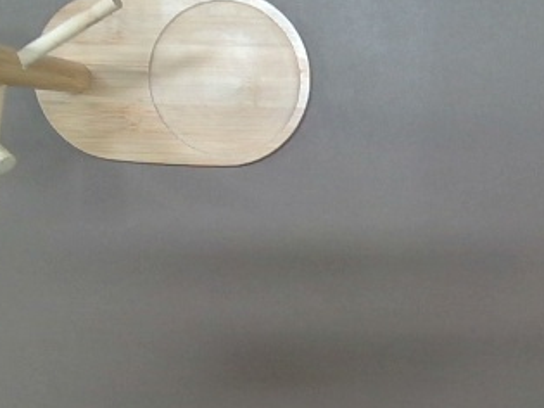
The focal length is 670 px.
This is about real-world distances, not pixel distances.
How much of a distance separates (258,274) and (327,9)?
8.64 inches

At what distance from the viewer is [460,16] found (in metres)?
0.524

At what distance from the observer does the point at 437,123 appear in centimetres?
53.7

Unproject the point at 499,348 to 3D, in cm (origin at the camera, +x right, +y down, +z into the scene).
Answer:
(19.7, 12.5, 55.6)

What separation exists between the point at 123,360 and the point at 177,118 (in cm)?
21.5

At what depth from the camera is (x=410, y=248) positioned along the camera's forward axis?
0.552 metres

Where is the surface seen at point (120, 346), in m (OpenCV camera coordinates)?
(-0.131, 0.125, 0.589)

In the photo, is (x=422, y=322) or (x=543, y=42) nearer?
(x=543, y=42)

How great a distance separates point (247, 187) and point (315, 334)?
138 millimetres

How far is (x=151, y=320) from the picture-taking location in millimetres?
583

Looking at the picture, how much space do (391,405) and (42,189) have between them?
34.9 centimetres

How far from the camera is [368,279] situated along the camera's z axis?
0.559 metres

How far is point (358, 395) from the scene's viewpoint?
57.4 centimetres

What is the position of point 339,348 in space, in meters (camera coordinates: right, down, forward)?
(0.059, 0.125, 0.570)

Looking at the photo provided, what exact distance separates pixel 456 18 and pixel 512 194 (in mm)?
147

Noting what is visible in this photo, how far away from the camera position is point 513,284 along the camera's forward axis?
547mm

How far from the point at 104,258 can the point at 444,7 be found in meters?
0.344

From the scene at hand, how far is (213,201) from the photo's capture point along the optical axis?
0.564m

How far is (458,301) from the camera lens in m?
0.554

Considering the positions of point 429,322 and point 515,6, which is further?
point 429,322
